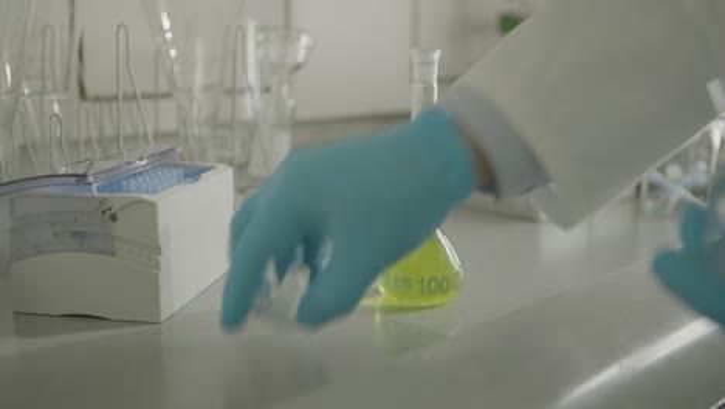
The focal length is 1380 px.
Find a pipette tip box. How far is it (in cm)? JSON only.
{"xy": [137, 256], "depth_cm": 88.7}
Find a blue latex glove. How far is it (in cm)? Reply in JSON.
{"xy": [349, 213], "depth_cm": 72.2}
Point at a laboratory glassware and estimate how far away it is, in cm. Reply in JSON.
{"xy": [437, 250], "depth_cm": 94.8}
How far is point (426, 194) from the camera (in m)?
0.724
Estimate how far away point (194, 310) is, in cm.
93.0
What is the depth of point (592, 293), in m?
1.000
